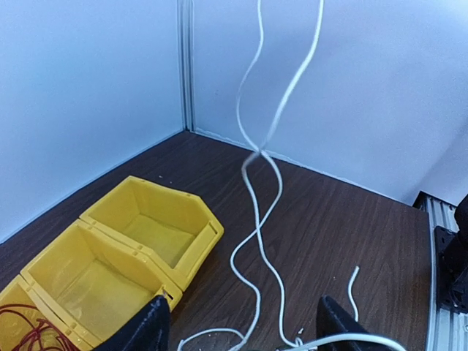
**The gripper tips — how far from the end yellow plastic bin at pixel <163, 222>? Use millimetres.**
340 millimeters.

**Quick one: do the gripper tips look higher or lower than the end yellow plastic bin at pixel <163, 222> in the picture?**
Lower.

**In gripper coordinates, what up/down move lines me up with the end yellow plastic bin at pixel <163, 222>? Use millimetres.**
143 millimeters down.

